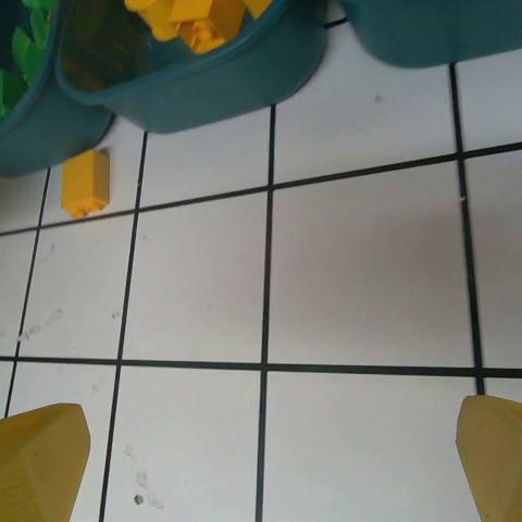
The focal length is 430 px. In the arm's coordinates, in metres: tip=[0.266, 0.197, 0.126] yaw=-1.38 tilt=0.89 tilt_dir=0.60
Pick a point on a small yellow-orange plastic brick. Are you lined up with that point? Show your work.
Small yellow-orange plastic brick: at (87, 183)
Spot straight below the gripper: (384, 416)
Error right in the image ~ -0.181 m
Error up in the image ~ 0.154 m
Image right, in the arm's axes = (cos(yaw), sin(yaw)) = (cos(-1.38), sin(-1.38)) = (0.190, -0.982)
Image up, in the arm's axes = (-sin(yaw), cos(yaw)) = (0.982, 0.190)
Move = error right * image right + error up * image up = -0.181 * (0.190, -0.982) + 0.154 * (0.982, 0.190) = (0.117, 0.207) m
Target = tip + move = (0.266, 0.197) + (0.117, 0.207) = (0.383, 0.404) m
Length of the move = sqrt(0.117**2 + 0.207**2) = 0.238 m
Lined up (within 0.02 m)? 0.238 >= 0.02, so no
